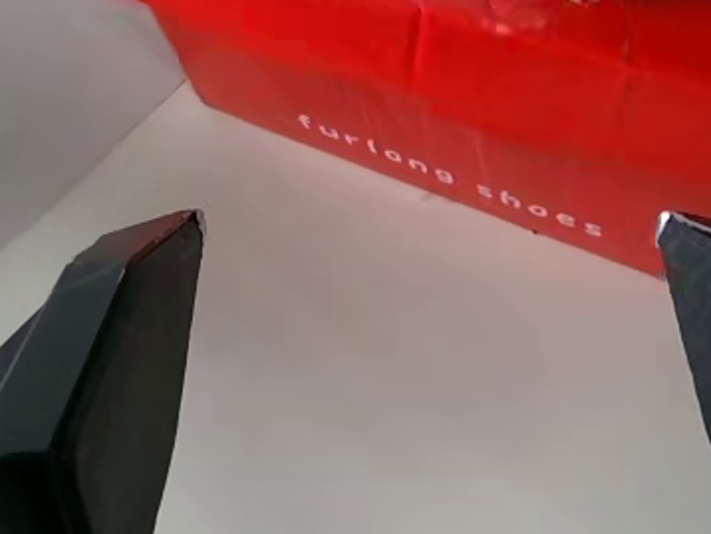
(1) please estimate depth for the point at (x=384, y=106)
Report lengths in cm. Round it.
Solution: around 22 centimetres
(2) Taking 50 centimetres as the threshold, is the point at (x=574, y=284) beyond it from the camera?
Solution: no
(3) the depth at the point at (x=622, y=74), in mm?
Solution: around 167 millimetres
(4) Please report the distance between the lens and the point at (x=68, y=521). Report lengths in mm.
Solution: around 65 millimetres
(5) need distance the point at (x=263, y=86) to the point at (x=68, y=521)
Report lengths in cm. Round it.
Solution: around 20 centimetres
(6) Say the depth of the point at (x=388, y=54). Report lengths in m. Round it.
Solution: around 0.20 metres
